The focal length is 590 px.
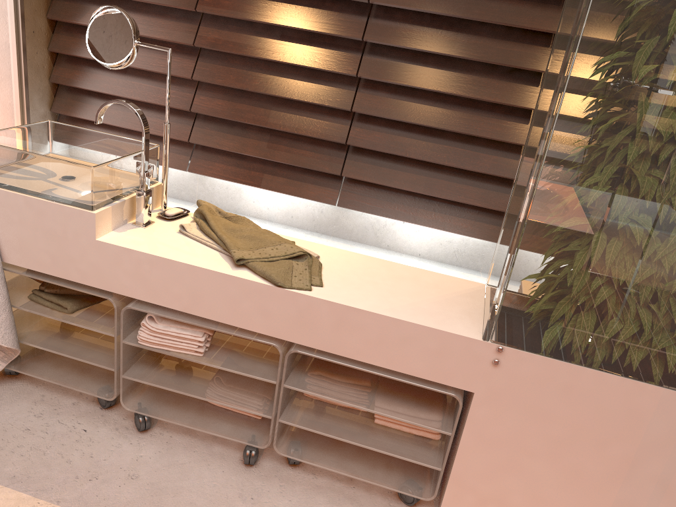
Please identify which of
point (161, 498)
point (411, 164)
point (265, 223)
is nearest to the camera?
point (161, 498)

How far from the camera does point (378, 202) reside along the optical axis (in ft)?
11.4

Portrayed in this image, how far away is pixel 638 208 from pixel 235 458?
4.28 ft

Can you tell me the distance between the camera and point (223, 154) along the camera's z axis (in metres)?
3.66

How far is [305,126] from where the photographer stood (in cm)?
341

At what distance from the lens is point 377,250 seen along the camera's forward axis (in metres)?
3.67

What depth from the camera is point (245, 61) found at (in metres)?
3.42

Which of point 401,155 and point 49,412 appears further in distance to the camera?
point 401,155

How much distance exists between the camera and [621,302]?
131 cm

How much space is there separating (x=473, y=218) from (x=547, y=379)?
2.03m

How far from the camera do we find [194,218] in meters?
1.81

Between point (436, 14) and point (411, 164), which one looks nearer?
point (436, 14)

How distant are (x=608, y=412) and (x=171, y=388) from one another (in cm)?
119

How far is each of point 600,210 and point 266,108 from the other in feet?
8.32

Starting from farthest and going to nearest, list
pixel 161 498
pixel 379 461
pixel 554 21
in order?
pixel 554 21, pixel 379 461, pixel 161 498

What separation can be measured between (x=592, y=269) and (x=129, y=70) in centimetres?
320

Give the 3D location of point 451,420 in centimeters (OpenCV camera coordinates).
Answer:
(31, 46, 160)

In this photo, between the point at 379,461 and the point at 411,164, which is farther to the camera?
the point at 411,164

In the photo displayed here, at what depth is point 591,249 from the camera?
128cm

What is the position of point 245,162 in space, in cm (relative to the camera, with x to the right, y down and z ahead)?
(-57, -56, 363)

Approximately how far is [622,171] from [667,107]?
145mm

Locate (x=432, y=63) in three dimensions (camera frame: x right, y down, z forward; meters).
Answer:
(0.51, -1.03, 3.15)

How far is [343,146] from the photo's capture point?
3.45 m
